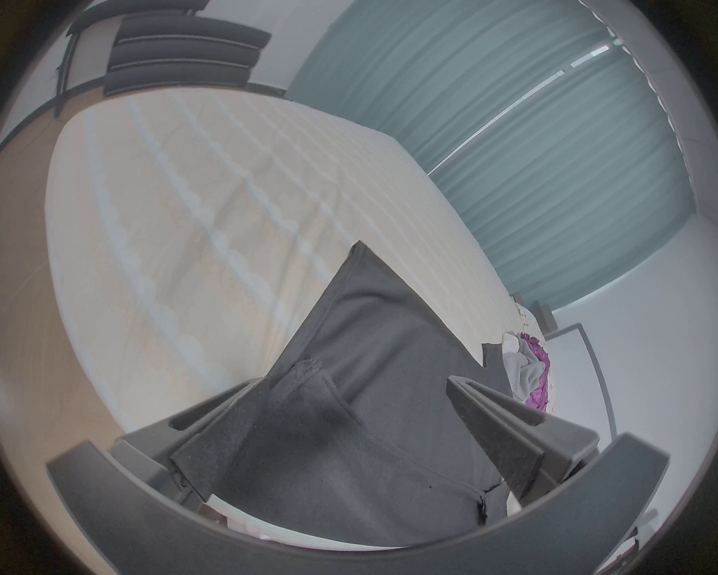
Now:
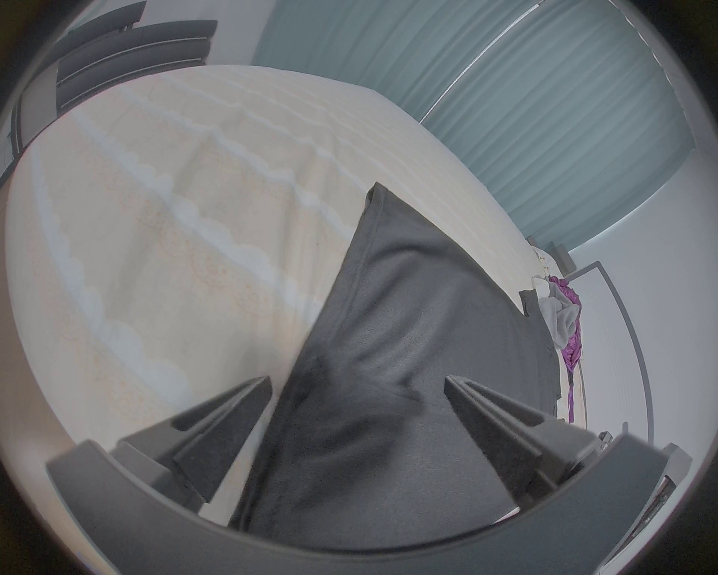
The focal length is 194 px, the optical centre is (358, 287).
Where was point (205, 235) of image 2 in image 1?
[231, 262]
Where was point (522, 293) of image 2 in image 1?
[484, 345]
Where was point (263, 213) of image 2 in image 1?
[271, 254]
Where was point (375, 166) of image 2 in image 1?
[366, 222]
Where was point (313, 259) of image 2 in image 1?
[298, 293]
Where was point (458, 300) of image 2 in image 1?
[407, 341]
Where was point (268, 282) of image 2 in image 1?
[266, 302]
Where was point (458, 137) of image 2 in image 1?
[462, 192]
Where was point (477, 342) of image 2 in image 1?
[418, 377]
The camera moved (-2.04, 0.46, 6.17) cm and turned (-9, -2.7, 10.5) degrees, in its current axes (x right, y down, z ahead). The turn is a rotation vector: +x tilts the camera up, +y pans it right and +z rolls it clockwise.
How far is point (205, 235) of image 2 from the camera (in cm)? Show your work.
In image 1: (231, 262)
Lens distortion: too large to triangulate
Depth by eye ≈ 9.4 cm
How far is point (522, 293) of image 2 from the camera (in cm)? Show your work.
In image 1: (484, 345)
Lens distortion: too large to triangulate
Depth by eye ≈ 38.0 cm
